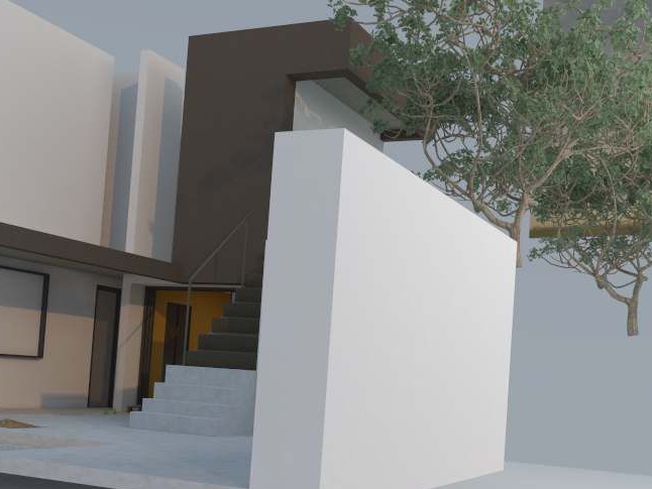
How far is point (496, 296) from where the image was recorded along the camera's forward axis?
855cm

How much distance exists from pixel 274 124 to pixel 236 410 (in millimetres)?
4910

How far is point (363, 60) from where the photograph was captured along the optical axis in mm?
13213

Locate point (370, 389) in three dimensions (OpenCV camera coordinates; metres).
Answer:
(0.30, 0.97, 5.88)

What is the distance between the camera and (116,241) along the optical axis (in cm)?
1554

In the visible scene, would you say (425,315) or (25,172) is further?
(25,172)

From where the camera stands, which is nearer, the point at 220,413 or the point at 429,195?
the point at 429,195

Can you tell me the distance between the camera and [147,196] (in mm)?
14671

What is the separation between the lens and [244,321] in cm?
1114

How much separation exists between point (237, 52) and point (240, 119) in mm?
1015

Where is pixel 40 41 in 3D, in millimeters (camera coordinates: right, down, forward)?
(-4226, -2982, 13813)

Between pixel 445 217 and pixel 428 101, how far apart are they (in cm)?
472

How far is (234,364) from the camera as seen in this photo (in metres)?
10.5

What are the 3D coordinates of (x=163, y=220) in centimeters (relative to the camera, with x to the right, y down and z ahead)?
(-270, -39, 1501)

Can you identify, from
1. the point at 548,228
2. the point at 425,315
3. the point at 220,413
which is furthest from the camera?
the point at 548,228

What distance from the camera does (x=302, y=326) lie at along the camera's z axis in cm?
544

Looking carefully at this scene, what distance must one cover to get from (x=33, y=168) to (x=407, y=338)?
8.85 meters

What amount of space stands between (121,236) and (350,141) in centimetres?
1058

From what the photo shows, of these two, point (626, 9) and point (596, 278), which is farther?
point (596, 278)

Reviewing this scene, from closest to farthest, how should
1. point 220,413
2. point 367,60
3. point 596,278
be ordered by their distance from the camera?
point 220,413 → point 367,60 → point 596,278

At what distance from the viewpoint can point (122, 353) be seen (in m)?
14.1

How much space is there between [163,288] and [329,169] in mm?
9398

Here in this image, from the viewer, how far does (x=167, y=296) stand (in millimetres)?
15068
